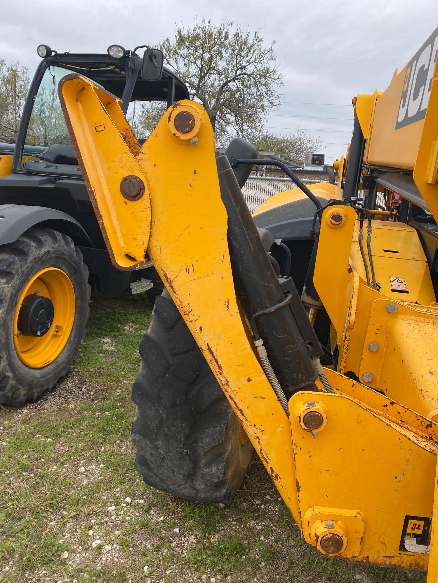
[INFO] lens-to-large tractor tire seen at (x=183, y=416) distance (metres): 3.4
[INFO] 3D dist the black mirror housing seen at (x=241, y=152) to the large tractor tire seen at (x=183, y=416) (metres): 1.5
